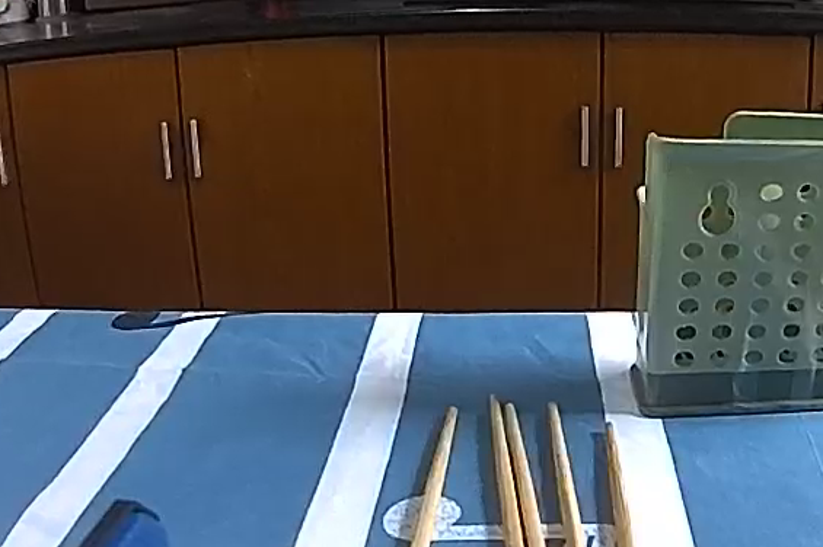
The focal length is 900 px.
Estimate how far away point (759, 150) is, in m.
0.40
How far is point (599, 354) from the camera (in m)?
0.51
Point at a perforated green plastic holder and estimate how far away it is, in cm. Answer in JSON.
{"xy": [777, 268], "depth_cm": 42.3}
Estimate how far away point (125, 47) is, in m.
1.47
